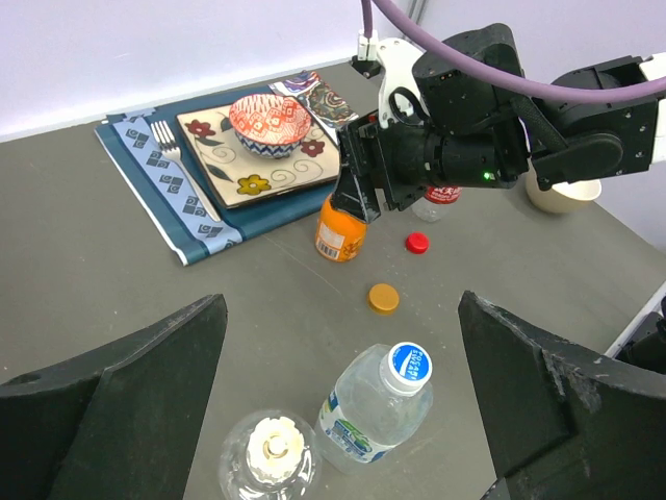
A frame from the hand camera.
If the small round red plastic cap at 417,244 were moved farther out on its current side of the gripper, which way would it go in the image, left or right? -> right
If someone wants to set a spoon beside the small round red plastic cap at 417,244 on the side opposite the gripper, which side, right or left, in the camera's view should they use? -> right
